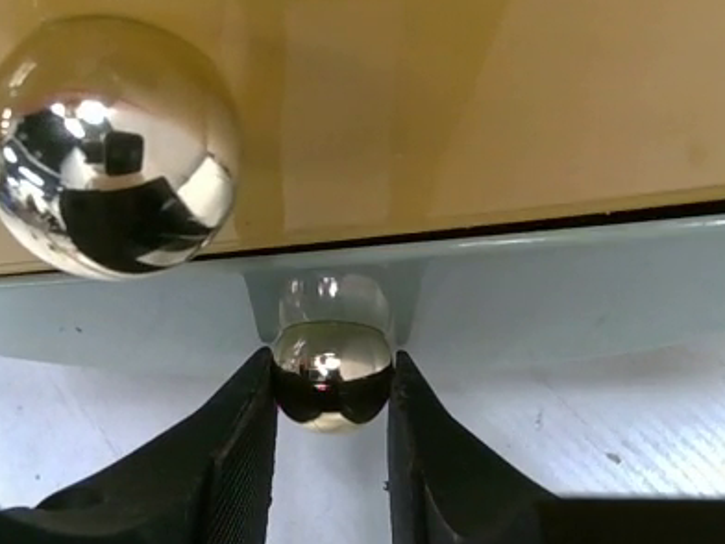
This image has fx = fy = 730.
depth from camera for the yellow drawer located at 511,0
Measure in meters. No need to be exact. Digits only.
0.08
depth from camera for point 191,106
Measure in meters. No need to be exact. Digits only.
0.08
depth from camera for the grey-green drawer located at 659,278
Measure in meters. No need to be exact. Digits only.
0.12
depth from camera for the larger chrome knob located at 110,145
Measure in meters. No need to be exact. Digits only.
0.08
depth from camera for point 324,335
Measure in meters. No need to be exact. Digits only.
0.13
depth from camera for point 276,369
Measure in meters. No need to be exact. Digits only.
0.13
